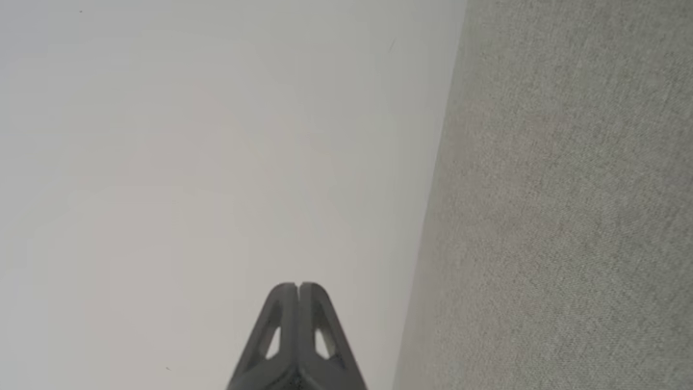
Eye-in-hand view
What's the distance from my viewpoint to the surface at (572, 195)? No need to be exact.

21cm

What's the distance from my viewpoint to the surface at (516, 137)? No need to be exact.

26cm

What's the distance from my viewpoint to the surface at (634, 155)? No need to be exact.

18cm

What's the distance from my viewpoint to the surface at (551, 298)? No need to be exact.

22cm

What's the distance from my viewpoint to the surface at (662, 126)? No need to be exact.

17cm

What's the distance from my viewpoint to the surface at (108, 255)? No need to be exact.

54cm

